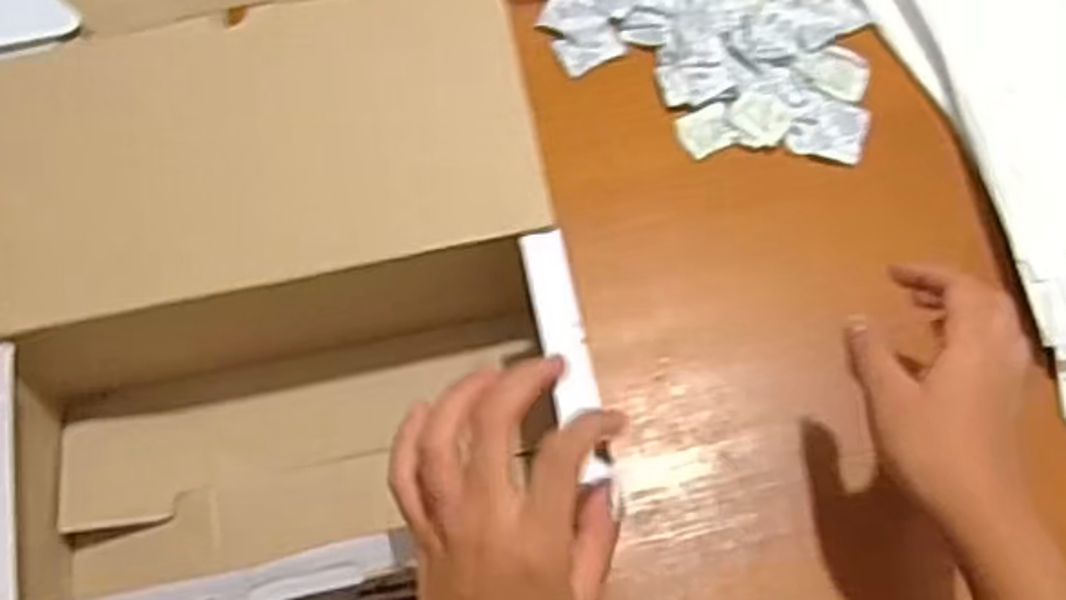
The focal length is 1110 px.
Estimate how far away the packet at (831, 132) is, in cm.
65.7
